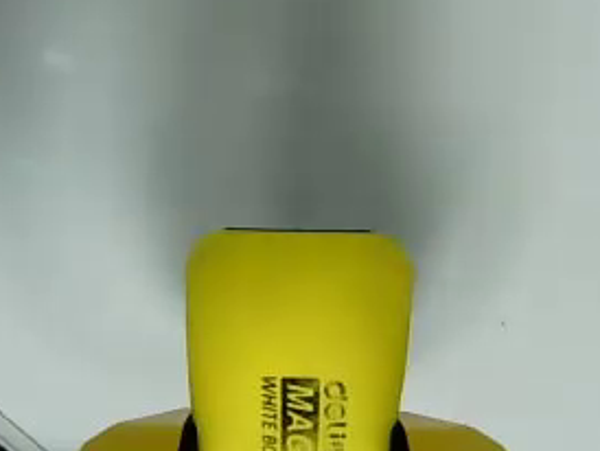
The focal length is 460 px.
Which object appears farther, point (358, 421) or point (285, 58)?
point (285, 58)

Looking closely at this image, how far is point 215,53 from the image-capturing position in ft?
0.53

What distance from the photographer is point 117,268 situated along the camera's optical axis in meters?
0.16

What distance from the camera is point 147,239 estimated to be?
0.16 m

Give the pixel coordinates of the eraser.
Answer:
(298, 425)

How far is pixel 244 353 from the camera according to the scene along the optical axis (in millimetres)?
89

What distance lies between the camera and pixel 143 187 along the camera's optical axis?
0.16m

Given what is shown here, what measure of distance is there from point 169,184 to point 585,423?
20.5cm

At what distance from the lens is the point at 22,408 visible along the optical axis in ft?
0.54

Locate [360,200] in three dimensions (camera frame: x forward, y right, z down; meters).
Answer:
(0.162, 0.021, -0.009)

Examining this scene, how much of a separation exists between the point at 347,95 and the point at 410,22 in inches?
1.54

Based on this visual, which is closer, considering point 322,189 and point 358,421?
point 358,421

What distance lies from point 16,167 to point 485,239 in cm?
18.6

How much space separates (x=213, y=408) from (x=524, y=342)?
13.2 cm

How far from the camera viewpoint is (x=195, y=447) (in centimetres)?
9.0

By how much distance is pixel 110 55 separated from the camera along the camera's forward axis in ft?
0.52

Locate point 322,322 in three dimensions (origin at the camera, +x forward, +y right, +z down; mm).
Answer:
(90, 5, 19)
